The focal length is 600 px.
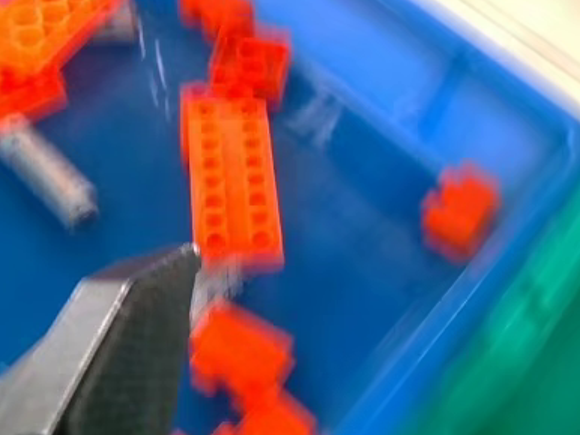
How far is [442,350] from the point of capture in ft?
0.51

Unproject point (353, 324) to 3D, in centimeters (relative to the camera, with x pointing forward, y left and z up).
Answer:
(21.1, -2.3, -3.8)

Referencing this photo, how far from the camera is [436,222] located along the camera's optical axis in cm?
22.1

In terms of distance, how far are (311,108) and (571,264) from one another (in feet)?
0.42

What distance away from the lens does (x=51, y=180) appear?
0.22 m

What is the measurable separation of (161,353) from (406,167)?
0.600ft

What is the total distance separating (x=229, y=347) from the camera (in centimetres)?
18.7

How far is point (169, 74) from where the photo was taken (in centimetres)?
25.4

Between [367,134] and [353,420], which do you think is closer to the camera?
[353,420]

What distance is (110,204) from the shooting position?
0.22 m

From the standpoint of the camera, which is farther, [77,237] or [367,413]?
[77,237]

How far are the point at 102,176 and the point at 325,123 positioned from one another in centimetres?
9.3

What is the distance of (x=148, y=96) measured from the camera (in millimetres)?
247

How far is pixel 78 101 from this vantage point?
23.9 cm

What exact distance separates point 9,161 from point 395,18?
15.4cm

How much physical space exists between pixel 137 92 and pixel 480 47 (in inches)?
5.35

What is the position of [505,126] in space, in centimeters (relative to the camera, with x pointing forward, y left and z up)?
(21.5, -7.9, 3.3)

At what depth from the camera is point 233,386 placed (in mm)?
183

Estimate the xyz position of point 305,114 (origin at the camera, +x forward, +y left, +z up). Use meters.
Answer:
(0.253, -0.007, 0.044)

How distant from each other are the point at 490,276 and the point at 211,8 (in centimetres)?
16.0

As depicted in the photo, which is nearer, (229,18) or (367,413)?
(367,413)
